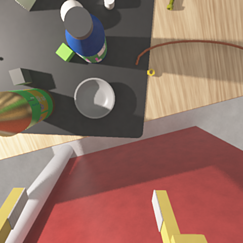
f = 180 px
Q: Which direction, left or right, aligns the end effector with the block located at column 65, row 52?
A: left
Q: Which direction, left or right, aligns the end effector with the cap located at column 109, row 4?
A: right
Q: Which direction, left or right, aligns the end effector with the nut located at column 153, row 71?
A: right
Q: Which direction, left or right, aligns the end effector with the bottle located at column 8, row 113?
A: left
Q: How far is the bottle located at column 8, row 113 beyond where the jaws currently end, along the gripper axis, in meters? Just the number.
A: 0.114
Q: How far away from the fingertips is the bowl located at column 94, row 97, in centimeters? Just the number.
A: 25.8
